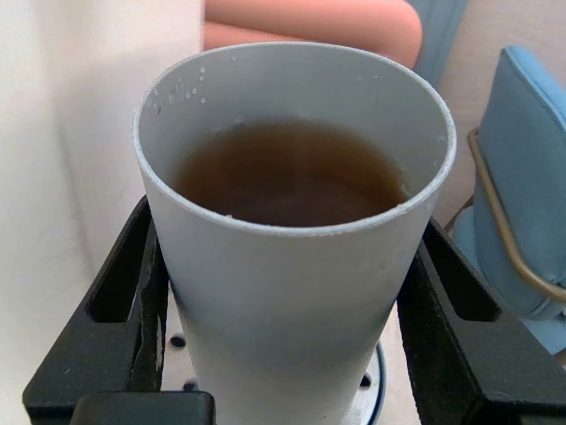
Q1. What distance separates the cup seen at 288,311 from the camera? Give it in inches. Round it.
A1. 3 inches, roughly.

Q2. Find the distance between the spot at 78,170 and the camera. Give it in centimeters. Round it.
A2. 12 centimeters or so.

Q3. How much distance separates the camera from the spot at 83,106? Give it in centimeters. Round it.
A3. About 11 centimeters.

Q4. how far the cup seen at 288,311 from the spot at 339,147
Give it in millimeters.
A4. That's roughly 59 millimeters.

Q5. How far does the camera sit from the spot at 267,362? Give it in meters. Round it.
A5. Its depth is about 0.09 meters.

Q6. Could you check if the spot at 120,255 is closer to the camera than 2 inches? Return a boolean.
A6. False

